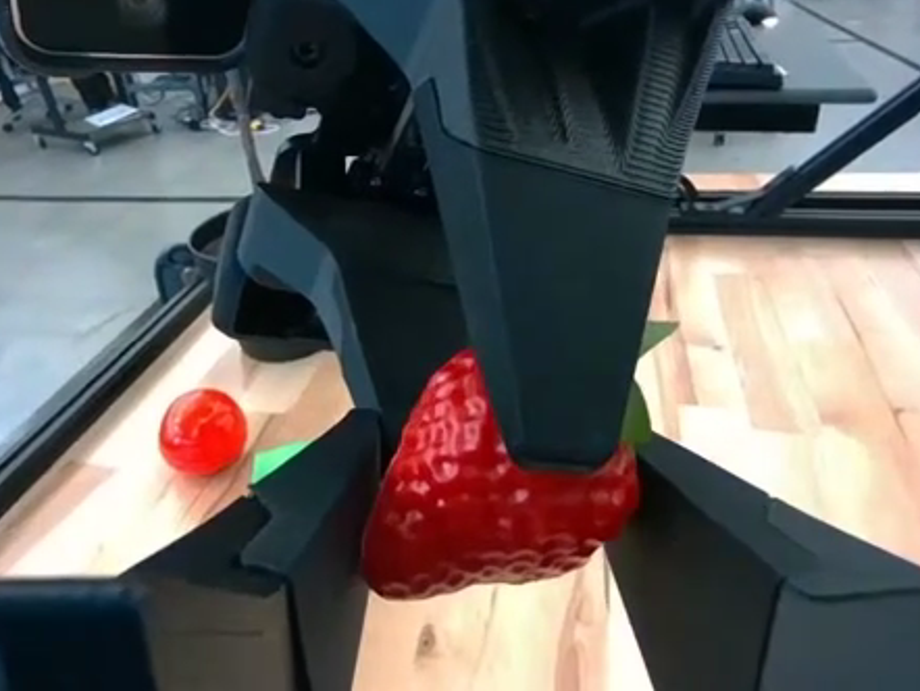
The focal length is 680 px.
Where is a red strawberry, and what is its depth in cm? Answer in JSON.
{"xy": [479, 494], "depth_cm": 7.8}
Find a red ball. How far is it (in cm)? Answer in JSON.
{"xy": [202, 431], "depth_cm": 41.5}
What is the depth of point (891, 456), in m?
0.396
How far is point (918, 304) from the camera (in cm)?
53.4
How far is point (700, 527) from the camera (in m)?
0.071
